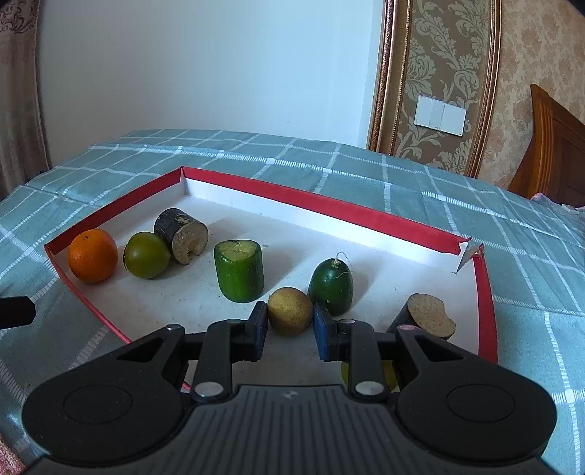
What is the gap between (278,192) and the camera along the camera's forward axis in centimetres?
25.7

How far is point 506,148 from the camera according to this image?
0.716 m

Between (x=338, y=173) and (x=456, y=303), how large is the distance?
0.856 feet

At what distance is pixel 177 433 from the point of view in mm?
41

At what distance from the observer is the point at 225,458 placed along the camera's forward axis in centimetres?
3.6

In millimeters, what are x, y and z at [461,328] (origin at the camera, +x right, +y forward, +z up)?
(124, 163, -61)

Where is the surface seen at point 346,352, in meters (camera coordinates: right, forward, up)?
(0.021, 0.093, -0.040)

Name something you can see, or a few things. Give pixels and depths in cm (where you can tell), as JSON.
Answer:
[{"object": "wooden headboard", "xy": [556, 154]}, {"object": "yellow-brown round fruit", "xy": [290, 311], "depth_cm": 13.2}, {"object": "green round fruit", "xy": [146, 255], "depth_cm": 17.1}, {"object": "light switch", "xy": [438, 116], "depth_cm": 63.8}, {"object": "dark green oval fruit", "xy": [331, 287], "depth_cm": 16.0}, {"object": "dark cut cylinder", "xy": [181, 234], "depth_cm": 18.8}]

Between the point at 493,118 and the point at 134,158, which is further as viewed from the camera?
the point at 493,118

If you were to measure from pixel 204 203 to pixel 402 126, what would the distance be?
24.58 inches

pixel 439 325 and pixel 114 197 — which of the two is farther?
pixel 114 197

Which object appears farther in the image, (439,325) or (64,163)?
(64,163)

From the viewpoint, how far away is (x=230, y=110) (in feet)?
2.415

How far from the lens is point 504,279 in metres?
0.214

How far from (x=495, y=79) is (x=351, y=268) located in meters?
0.854

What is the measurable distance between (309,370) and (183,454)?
11.6 centimetres

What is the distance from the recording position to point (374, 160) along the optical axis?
0.461 meters

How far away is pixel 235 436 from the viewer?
0.041 metres
